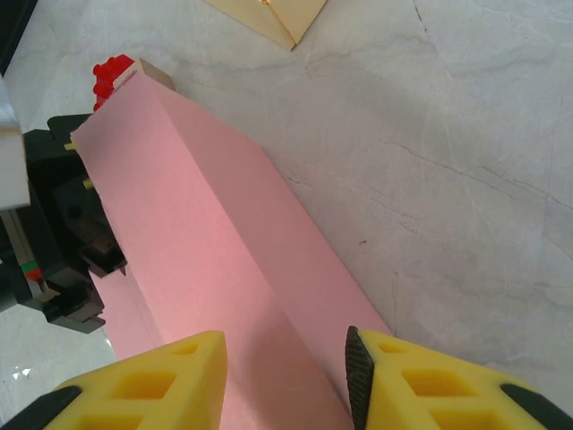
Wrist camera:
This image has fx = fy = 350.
Prompt: does the gripper need to shift right to line up with the pink paper box near x=206, y=242
A. Yes
B. No
Response: B. No

Prompt: Along the approach direction, how far must the gripper still advance to reach the pink paper box near x=206, y=242?
A. 42 millimeters
B. 20 millimeters
Response: B. 20 millimeters

Prompt: Tell me whether the pink paper box near x=206, y=242 is above or below the gripper axis in the wrist view, and how far.
A. up by 21 millimeters
B. down by 21 millimeters
Response: A. up by 21 millimeters

